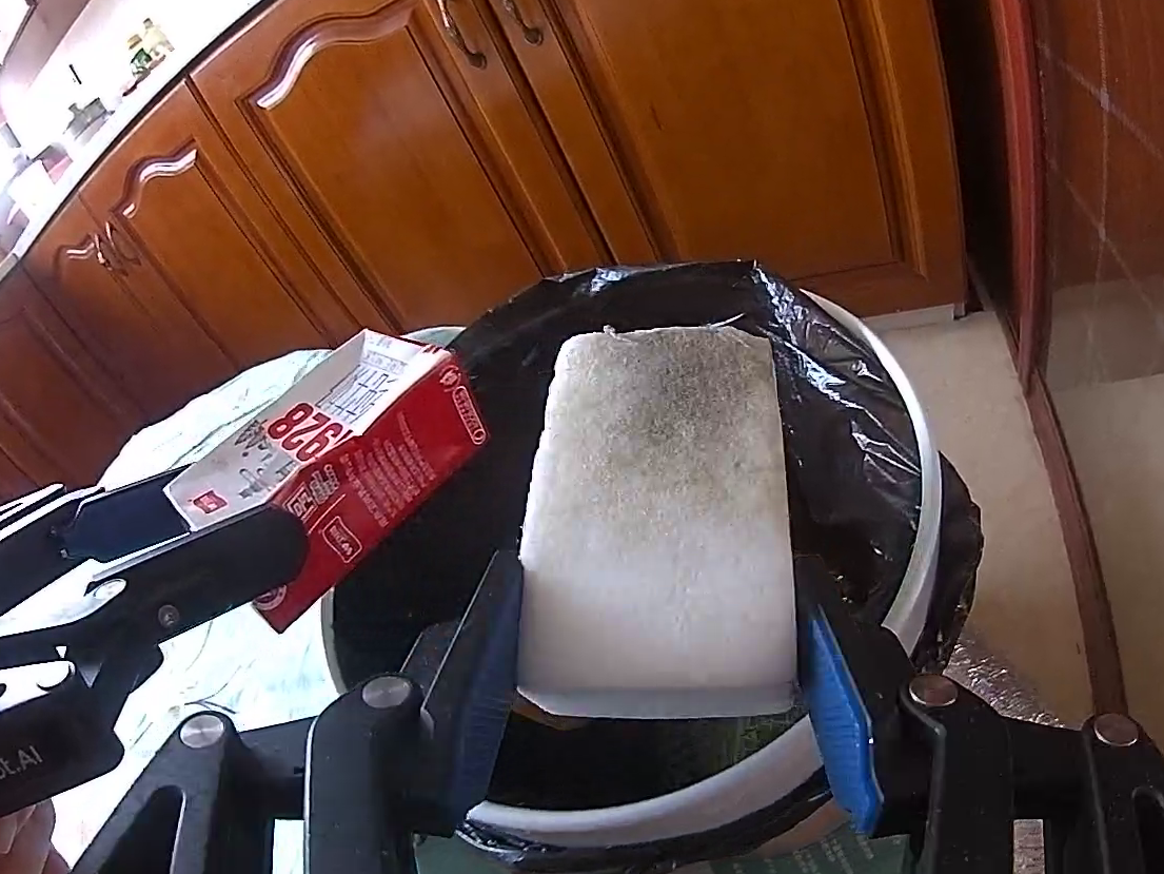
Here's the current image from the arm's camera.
In terms of distance to the camera, between the black liner and the white bin the larger belongs to the black liner.
The breadth of the squishy sponge is about 4.8 centimetres.
